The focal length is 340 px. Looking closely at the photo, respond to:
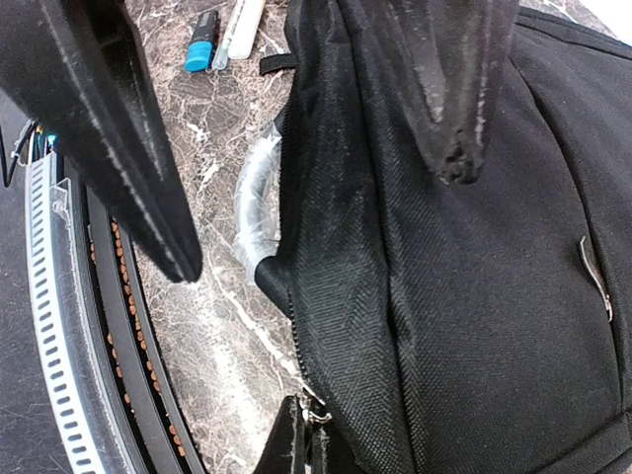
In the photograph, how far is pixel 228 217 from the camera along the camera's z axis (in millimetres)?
252

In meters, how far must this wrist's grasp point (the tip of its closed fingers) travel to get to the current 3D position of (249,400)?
0.133

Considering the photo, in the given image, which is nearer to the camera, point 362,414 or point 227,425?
point 362,414

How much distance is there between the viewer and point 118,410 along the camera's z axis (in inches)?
8.20

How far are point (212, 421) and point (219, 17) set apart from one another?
0.419 metres

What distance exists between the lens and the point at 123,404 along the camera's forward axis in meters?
0.211

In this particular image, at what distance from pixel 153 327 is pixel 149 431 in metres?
0.080

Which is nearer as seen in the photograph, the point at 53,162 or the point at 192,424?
the point at 192,424

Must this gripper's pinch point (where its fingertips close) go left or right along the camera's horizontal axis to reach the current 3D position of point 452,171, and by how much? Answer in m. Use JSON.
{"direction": "right", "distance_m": 0.028}

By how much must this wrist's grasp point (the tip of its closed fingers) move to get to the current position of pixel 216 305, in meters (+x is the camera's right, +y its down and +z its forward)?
(-0.064, -0.004, 0.137)

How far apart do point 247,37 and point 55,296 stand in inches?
12.34

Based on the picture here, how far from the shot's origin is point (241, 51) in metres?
0.304

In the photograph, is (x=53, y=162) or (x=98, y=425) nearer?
(x=98, y=425)

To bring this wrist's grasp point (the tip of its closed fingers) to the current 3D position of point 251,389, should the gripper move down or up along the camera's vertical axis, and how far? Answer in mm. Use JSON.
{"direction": "down", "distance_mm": 50}

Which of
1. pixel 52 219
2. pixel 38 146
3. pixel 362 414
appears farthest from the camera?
pixel 38 146

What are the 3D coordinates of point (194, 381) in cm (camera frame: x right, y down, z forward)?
(-7.9, 10.1, 21.3)

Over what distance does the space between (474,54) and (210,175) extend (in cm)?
24.4

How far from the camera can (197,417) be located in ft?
0.671

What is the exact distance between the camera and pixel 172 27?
1.140 feet

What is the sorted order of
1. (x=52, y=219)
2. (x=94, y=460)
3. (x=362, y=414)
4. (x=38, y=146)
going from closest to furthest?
(x=362, y=414) → (x=94, y=460) → (x=52, y=219) → (x=38, y=146)

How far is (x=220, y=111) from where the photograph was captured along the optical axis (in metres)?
0.288

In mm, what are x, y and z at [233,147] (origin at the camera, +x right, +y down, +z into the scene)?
(-61, -75, 272)

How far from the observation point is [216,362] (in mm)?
217

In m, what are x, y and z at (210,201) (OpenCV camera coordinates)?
(-0.075, -0.028, 0.257)

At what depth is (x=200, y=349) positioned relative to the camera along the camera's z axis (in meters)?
0.220

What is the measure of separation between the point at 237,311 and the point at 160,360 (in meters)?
0.070

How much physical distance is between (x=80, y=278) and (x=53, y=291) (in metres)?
0.034
